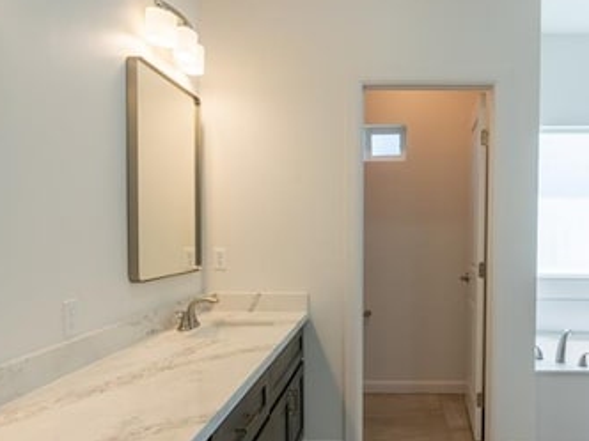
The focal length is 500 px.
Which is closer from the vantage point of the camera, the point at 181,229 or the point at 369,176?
the point at 181,229

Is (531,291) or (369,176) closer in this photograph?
(531,291)

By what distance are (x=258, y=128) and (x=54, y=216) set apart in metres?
1.36

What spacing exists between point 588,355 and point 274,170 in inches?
94.7

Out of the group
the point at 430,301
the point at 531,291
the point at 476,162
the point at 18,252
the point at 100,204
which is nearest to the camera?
the point at 18,252

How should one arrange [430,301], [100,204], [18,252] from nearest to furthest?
1. [18,252]
2. [100,204]
3. [430,301]

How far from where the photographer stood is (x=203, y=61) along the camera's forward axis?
261cm

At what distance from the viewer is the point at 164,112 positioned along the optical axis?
2.37 metres

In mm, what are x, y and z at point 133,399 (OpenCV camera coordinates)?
(-416, 483, 1394)

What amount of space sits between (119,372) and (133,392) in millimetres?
239

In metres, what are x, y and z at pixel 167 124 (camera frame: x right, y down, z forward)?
(-0.55, -0.42, 2.41)

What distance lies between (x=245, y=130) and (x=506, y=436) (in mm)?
2211

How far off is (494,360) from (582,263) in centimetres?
167

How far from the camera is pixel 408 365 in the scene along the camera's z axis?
12.6 ft

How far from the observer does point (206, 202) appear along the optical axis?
113 inches

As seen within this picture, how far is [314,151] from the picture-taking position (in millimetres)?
2771

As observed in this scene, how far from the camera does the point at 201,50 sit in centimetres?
252

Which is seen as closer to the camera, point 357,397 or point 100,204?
point 100,204

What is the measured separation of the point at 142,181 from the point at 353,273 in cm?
118

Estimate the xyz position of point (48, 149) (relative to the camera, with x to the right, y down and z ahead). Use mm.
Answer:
(-718, -205, 1664)

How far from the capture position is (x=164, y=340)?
2118 mm

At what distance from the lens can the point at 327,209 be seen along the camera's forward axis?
109 inches

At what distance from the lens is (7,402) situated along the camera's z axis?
141 cm
